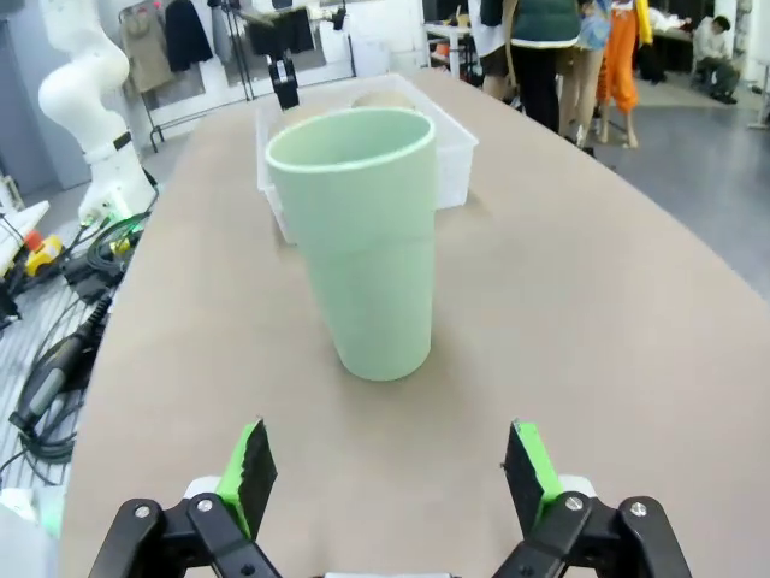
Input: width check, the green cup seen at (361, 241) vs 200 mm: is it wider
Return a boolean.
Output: False
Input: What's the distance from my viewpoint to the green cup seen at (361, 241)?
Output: It's 205 mm away.
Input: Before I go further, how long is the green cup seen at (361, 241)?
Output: Roughly 169 mm.
